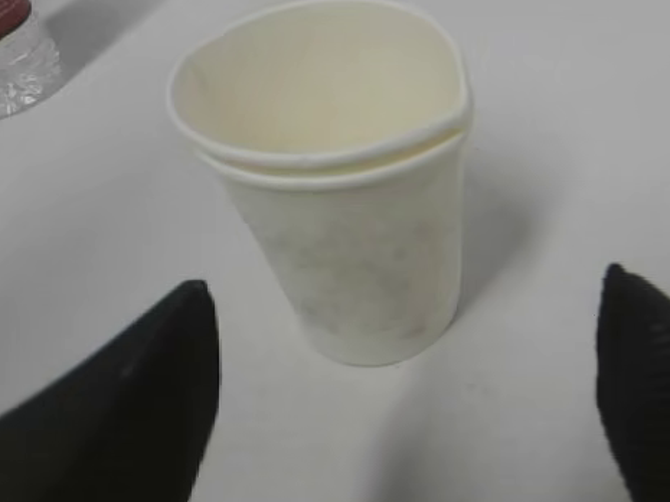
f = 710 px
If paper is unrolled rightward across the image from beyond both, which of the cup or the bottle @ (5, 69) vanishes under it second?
the cup
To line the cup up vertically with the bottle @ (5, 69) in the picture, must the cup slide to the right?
no
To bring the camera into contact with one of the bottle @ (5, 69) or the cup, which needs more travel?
the bottle
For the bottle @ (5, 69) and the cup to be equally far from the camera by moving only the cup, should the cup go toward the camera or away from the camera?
away from the camera
